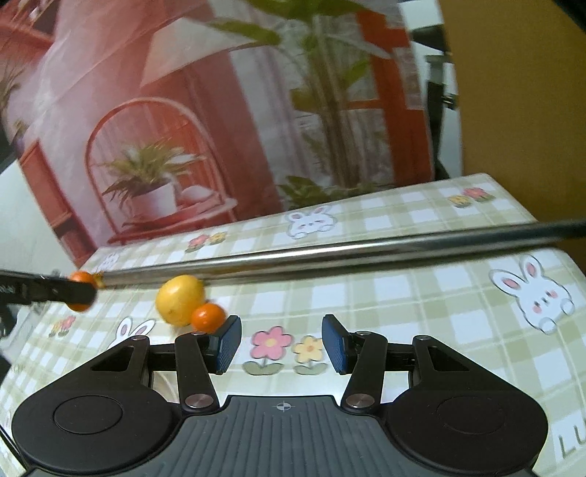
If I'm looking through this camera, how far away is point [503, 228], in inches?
Around 8.8 inches.
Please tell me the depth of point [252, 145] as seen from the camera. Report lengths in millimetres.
Around 586 millimetres.
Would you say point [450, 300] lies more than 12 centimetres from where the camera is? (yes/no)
Yes.
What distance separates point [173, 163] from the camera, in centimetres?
Around 61.7 centimetres.
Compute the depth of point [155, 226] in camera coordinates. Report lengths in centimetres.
Around 73.2 centimetres.
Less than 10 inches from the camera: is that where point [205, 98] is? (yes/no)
No.
